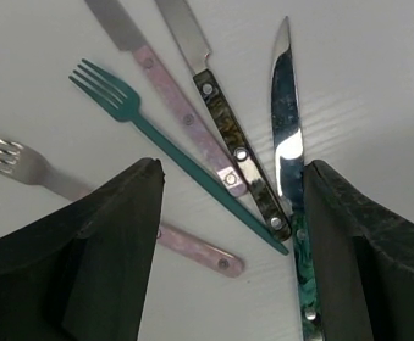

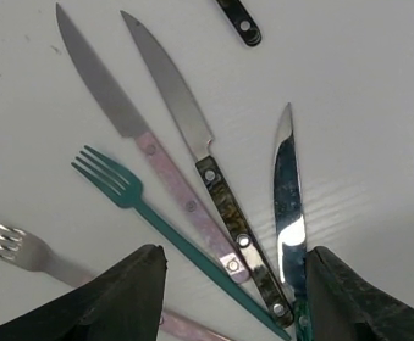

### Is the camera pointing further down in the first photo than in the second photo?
yes

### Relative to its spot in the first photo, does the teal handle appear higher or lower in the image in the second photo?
lower

